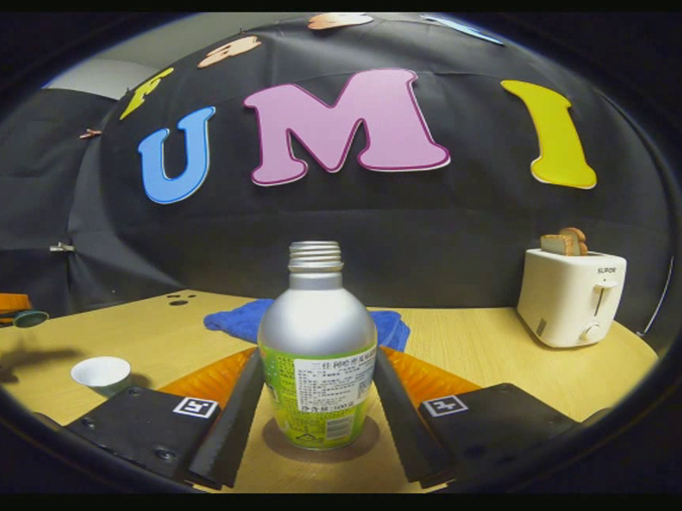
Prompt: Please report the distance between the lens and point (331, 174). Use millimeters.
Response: 419 millimeters

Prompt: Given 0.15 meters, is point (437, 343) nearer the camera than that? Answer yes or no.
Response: No

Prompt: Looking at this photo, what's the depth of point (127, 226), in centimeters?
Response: 60.3 centimeters

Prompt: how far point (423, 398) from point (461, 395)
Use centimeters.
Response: 1.7 centimeters

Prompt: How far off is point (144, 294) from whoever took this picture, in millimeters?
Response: 675 millimeters

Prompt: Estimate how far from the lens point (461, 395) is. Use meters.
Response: 0.079 meters

